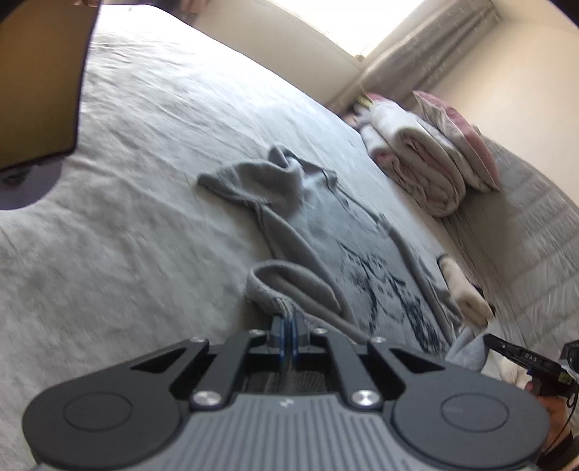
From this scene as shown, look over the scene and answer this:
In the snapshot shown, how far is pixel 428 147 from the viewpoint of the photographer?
3.109 feet

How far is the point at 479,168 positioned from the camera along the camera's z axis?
97.2 cm

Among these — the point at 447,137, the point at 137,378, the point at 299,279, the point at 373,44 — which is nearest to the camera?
the point at 137,378

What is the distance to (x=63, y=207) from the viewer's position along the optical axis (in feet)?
0.44

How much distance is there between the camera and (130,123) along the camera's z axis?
0.23m

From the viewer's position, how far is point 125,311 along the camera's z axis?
12.9cm

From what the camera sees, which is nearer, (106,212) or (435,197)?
(106,212)

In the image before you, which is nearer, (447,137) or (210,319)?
(210,319)

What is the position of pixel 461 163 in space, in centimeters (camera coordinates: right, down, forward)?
(78.2, -41.1, 96.9)

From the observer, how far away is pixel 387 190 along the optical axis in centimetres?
79.8

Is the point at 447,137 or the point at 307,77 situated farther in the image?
the point at 307,77

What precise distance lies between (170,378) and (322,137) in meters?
0.77

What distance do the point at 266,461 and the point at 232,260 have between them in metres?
0.17

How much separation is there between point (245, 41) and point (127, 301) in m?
2.45

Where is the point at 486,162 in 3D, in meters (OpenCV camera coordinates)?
(0.928, -0.431, 0.936)

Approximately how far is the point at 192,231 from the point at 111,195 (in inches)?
2.79

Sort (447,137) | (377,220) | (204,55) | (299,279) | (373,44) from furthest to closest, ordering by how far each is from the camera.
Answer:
(373,44) > (447,137) > (204,55) > (377,220) > (299,279)

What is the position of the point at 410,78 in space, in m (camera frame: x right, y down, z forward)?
(1.127, -1.590, 1.855)

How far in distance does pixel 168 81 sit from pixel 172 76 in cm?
4.1

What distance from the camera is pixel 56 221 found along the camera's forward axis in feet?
0.41

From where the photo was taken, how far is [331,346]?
0.295 feet

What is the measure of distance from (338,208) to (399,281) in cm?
14.7

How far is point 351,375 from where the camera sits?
69 mm
